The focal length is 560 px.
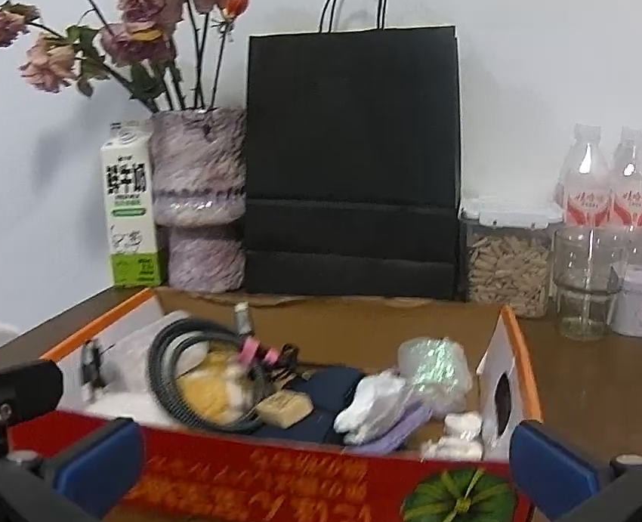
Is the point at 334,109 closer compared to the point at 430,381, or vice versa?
the point at 430,381

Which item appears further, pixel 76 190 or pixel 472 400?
pixel 76 190

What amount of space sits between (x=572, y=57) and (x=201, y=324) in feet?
1.85

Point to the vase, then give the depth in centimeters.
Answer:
(200, 198), 69.4 centimeters

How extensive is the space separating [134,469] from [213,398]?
0.24 m

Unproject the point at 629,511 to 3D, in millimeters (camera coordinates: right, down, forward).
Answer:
(45, 36, 68)

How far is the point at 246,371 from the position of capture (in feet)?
1.31

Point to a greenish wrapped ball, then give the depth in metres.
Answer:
(434,360), 0.400 metres

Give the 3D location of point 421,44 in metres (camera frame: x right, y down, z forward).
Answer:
(0.109, -0.239, 0.579)

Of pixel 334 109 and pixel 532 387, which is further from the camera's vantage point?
pixel 334 109

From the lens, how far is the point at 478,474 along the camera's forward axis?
0.25 m

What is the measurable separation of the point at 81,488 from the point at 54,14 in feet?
3.17

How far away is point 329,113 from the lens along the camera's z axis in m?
0.64

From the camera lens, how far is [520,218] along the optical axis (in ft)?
1.96

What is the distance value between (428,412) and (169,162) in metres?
0.50

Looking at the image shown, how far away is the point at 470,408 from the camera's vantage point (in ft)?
1.40

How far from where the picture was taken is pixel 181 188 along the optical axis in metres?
0.69

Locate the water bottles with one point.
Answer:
[631, 190]

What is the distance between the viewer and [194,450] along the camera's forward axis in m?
0.28

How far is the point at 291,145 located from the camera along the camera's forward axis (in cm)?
65.8

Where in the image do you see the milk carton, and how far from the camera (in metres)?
[132,217], 0.758 metres
